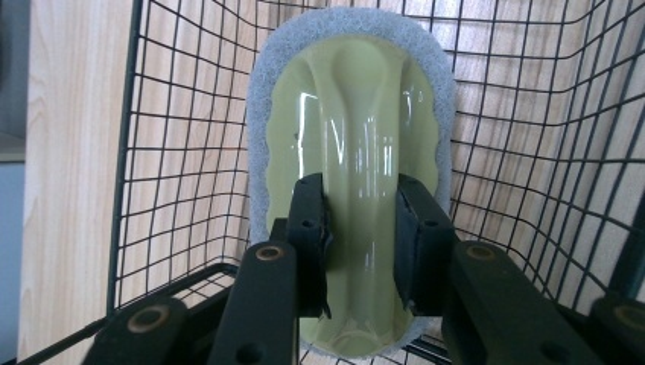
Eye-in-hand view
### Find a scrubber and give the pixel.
column 353, row 99

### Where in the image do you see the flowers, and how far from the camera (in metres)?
Not in the image

